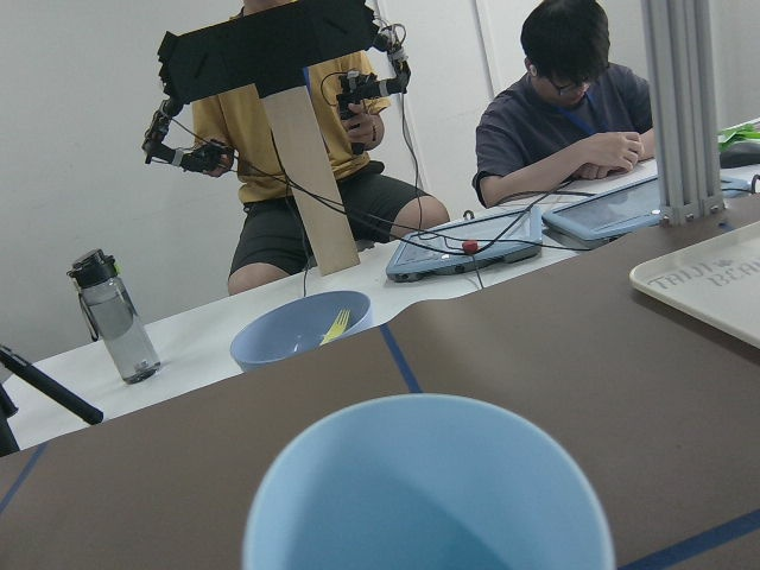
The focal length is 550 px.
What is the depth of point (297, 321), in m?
0.810
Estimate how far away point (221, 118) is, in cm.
161.7
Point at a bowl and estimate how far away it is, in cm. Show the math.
Position in the image: (293, 327)
Edges: (231, 351), (369, 300)
Size in the image = √((369 - 231)² + (351 - 300)²) = 147 px
Real size ≈ 19.4 cm
Distance from the camera = focal length · real size / size in the image = 550 · 19.4 / 147 = 72.6 cm
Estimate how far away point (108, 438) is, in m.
0.577
